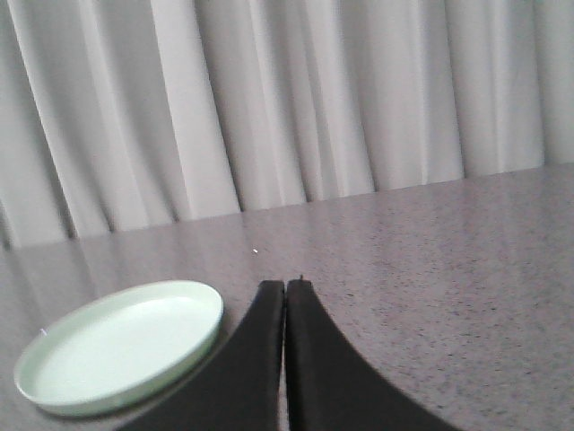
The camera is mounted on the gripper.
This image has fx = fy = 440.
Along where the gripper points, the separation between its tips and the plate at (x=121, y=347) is 23.3 cm.
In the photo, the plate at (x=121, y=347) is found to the left of the gripper.
